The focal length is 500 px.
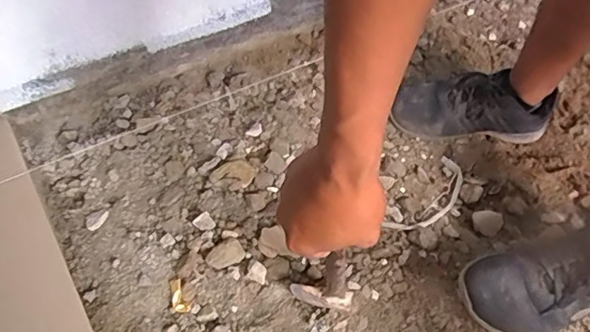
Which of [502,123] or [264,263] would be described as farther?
[502,123]

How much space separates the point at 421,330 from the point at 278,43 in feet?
1.817

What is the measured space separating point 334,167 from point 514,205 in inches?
19.73

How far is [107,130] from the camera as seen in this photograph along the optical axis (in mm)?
765

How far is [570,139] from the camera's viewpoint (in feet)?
2.729

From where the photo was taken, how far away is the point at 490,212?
2.380ft

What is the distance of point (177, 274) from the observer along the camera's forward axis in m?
0.637

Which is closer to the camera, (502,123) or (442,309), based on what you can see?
(442,309)

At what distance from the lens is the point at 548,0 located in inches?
25.87

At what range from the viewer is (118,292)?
610 millimetres

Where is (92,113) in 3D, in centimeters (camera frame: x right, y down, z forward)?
(-31.8, -8.2, 79.0)

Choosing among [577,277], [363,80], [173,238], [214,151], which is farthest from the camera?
[214,151]

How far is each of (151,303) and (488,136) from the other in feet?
1.903

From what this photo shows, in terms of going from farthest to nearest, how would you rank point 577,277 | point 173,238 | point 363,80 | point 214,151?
point 214,151 → point 173,238 → point 577,277 → point 363,80

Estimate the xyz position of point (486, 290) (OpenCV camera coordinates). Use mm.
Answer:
(222, 144, 584)

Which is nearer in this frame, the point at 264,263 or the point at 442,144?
the point at 264,263

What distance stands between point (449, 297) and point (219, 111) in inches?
17.23

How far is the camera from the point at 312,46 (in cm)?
91.7

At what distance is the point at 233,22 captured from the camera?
837 mm

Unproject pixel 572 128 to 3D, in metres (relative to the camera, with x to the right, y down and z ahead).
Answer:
(0.466, -0.062, 0.847)

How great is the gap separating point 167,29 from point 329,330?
1.637ft

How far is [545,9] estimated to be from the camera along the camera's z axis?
0.670 m

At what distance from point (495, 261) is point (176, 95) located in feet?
1.752
